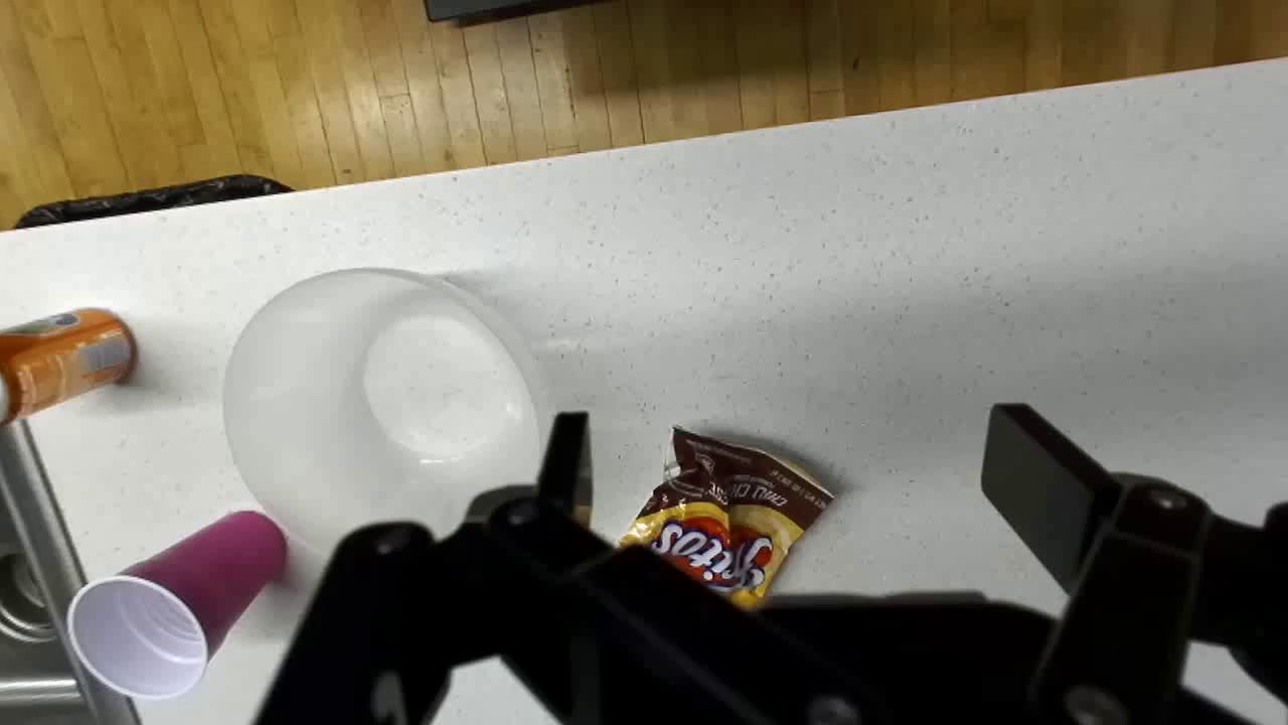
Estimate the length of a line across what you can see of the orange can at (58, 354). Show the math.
Actual size: about 5.7 cm
Edges: (47, 317), (72, 398)
Size in pixels = sqrt((72 - 47)^2 + (398 - 317)^2) = 85 px
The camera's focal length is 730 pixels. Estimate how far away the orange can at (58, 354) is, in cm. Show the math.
Depth = focal length * actual size / size in pixels = 730 * 5.7 / 85 = 49.0 cm
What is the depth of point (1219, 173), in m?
0.445
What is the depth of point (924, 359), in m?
0.492
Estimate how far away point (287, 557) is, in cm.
58.1
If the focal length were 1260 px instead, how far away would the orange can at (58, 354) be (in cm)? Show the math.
Depth = focal length * actual size / size in pixels = 1260 * 5.7 / 85 = 84.5 cm
